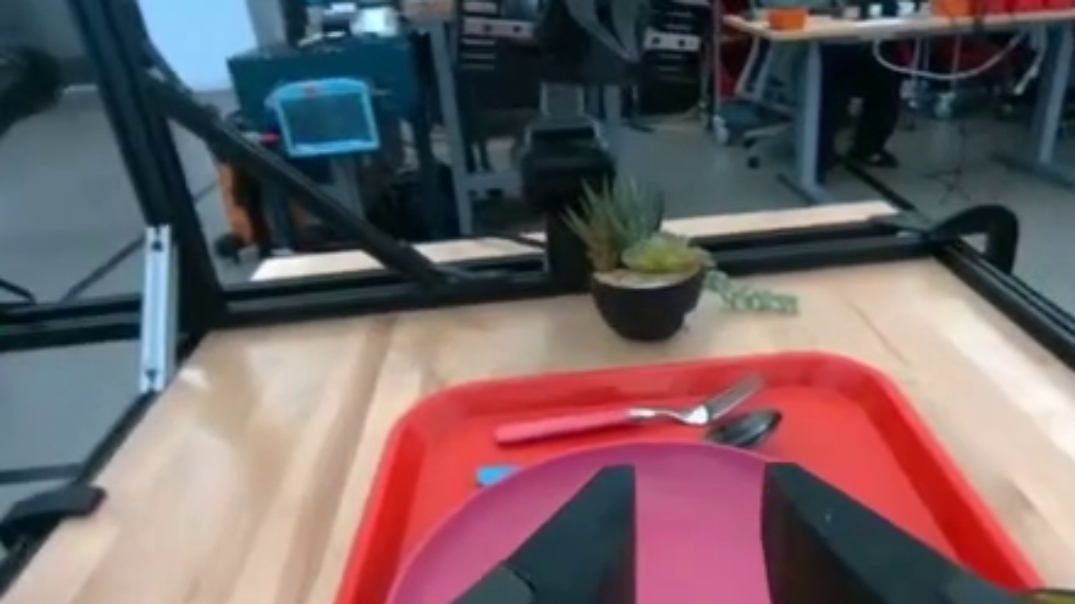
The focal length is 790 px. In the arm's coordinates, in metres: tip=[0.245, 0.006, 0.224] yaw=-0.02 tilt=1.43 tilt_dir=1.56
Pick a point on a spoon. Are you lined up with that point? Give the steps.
Spoon: pixel (743, 429)
Spot straight below the gripper: below the image
Error right in the image ≈ 0.052 m
Error up in the image ≈ 0.339 m
Image right, in the arm's axes = (cos(yaw), sin(yaw)) = (cos(-0.02), sin(-0.02)) = (1.000, -0.020)
Image up, in the arm's axes = (-sin(yaw), cos(yaw)) = (0.020, 1.000)
Move = error right · image right + error up · image up = 0.052 · (1.000, -0.020) + 0.339 · (0.020, 1.000) = (0.059, 0.338) m
Goal = tip + move = (0.245, 0.006) + (0.059, 0.338) = (0.304, 0.344) m
Distance to move = √(0.059² + 0.338²) = 0.343 m
Lined up (within 0.02 m)? 0.343 ≥ 0.02, so no
